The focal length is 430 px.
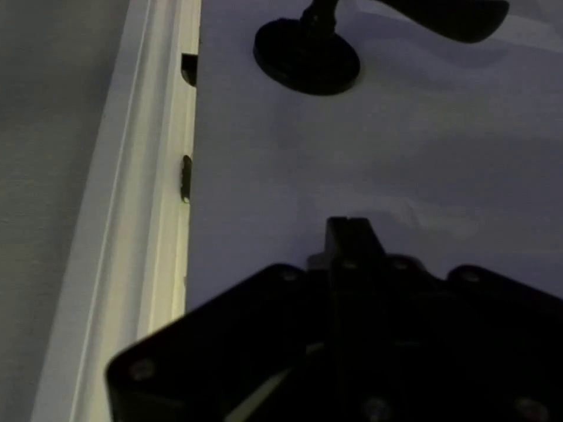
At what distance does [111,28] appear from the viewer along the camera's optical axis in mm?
414

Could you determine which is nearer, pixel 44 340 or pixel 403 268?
pixel 403 268

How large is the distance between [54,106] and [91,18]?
0.12 meters

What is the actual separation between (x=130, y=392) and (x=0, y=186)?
11.26 inches

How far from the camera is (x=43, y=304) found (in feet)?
0.87

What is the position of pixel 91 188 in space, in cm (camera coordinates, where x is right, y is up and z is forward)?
(-13.4, 1.6, 30.0)

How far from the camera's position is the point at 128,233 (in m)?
0.28

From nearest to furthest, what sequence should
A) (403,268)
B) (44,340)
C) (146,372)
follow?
(146,372) < (403,268) < (44,340)

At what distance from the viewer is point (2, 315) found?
0.26 m

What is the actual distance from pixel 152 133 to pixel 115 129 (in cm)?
2.9

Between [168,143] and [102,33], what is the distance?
0.16 meters

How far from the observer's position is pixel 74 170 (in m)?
0.32

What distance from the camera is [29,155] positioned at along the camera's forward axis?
0.32 metres

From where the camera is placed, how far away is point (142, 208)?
0.29 metres

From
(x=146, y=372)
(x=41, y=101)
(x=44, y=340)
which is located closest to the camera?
(x=146, y=372)

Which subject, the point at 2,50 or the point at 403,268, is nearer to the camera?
the point at 403,268

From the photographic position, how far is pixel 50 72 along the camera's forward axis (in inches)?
14.48

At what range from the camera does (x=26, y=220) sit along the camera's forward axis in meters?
0.29

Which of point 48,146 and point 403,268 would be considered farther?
point 48,146

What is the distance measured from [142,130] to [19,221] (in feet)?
0.35

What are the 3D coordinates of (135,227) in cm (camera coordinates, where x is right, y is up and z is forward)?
(-9.8, -1.1, 28.6)

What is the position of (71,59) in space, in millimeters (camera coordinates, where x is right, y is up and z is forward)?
(-187, 136, 381)

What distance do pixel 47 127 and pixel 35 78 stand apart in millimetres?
57
